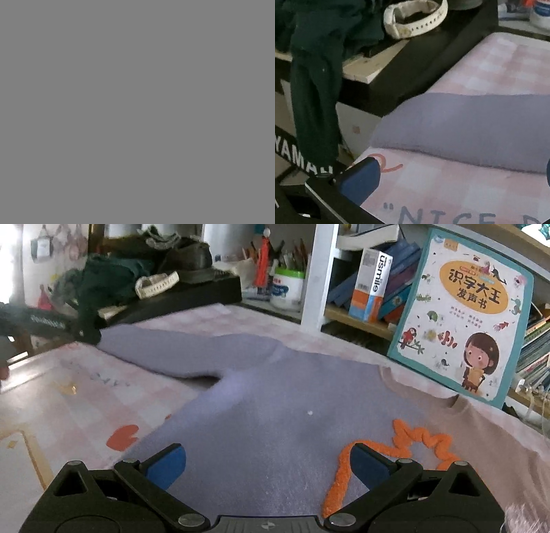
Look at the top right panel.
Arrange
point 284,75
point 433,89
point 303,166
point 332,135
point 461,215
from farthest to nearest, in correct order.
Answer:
1. point 303,166
2. point 284,75
3. point 332,135
4. point 433,89
5. point 461,215

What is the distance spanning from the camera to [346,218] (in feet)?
0.236

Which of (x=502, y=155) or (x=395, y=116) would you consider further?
(x=395, y=116)

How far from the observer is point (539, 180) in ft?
0.614

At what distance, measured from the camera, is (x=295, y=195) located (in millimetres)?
87

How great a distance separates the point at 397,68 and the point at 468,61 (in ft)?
0.340

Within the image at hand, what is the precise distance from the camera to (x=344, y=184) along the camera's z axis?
0.101 metres

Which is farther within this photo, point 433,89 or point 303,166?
point 303,166

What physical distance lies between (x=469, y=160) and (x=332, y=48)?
0.692ft

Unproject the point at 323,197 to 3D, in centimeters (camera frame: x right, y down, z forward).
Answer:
(-3.1, 2.8, 8.3)

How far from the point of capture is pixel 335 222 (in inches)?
2.92

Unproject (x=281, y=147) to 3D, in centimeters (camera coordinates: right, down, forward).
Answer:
(-48.1, 13.3, 88.5)

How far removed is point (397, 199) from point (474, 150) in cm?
7.9

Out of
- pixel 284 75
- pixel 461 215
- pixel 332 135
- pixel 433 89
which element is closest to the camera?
pixel 461 215

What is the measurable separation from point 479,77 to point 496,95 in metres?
0.047

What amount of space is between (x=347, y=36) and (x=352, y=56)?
0.095ft

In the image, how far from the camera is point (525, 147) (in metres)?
0.219

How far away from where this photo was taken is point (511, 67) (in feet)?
1.154

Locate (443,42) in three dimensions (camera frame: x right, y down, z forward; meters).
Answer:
(0.039, -0.091, 0.345)

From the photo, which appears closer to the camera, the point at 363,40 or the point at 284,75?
the point at 363,40

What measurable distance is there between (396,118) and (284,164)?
1.231 metres

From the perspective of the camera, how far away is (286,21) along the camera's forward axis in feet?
1.220

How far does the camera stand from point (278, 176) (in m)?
1.207
